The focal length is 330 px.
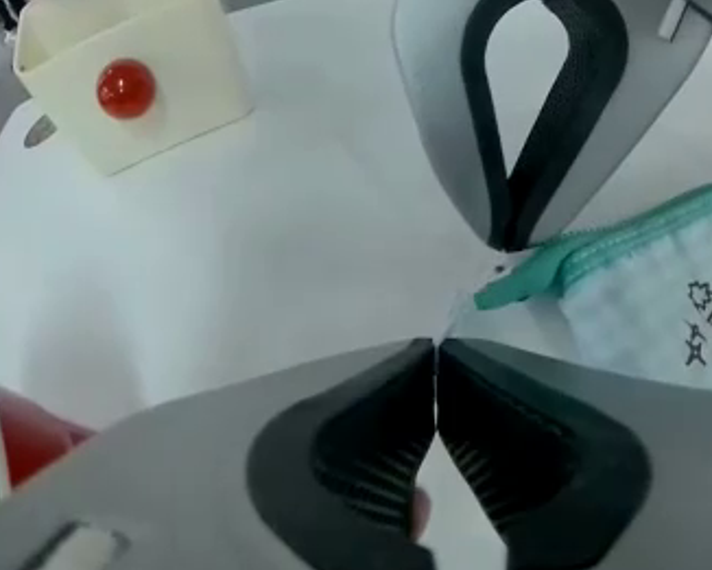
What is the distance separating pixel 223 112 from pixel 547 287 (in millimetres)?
189

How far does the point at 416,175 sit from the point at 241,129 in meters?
0.11

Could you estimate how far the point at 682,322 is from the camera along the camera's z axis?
3.60 inches

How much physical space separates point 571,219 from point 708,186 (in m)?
0.10

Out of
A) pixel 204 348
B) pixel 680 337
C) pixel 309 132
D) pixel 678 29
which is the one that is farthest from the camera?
pixel 309 132

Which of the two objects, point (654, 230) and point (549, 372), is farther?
point (654, 230)

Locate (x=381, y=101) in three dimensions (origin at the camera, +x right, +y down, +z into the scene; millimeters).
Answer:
(12, -109, 175)

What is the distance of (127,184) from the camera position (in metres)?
0.18

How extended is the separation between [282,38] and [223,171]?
0.492 feet

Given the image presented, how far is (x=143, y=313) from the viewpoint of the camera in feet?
0.47

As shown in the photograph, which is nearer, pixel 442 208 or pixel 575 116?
pixel 575 116

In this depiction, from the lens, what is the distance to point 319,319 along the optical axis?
0.432ft

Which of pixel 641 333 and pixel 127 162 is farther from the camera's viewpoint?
pixel 127 162

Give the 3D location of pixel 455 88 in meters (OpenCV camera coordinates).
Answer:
(0.030, -0.060, 0.085)

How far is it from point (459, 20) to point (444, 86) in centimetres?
2.1

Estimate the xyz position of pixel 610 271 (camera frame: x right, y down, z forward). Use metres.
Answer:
(0.093, 0.001, 0.102)

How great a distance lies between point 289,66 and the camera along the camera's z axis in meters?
0.20

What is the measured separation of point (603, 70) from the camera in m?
0.07

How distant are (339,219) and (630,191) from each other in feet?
0.48

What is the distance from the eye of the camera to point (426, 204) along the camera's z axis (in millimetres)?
143

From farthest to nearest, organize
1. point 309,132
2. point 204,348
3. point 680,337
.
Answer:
1. point 309,132
2. point 204,348
3. point 680,337

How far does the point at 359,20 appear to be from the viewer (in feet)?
0.73

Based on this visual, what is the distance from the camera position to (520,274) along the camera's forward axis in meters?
0.11
